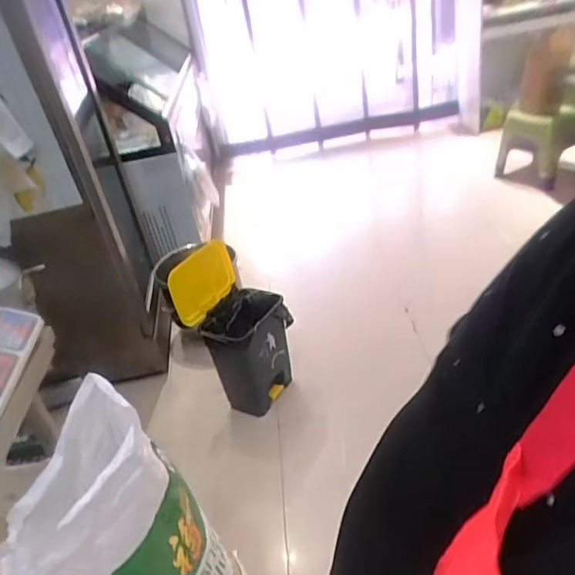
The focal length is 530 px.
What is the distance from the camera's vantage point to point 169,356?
2.112 metres

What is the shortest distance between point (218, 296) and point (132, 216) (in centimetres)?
55.6

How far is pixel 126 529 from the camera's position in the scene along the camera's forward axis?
2.751ft

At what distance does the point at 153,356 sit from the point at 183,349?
0.398ft

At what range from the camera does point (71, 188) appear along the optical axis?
166.6 cm

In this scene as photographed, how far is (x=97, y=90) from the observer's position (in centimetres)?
197.1

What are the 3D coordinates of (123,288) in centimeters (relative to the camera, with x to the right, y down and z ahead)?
(-60.3, 0.4, 196.1)

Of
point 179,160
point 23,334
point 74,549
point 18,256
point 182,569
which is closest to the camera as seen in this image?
point 74,549

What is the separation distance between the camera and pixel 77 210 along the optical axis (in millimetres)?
1719

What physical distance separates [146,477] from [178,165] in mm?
1612

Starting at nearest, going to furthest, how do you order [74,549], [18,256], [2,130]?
[74,549] → [2,130] → [18,256]

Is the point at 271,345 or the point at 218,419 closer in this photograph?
the point at 271,345

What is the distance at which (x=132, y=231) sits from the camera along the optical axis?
7.110 feet

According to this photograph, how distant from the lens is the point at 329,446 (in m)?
1.876

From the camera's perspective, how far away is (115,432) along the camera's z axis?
116.2 cm

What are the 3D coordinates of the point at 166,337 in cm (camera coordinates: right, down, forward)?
(-47.6, 19.6, 210.3)

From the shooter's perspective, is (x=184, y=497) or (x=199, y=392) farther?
(x=199, y=392)

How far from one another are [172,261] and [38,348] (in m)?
1.018

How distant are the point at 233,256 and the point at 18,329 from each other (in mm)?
996

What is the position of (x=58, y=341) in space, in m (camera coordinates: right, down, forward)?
(-0.789, 0.188, 1.840)

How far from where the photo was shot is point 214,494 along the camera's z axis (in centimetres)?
164.8

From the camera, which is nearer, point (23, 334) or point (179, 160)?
point (23, 334)

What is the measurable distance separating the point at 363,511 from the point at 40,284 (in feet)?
5.240
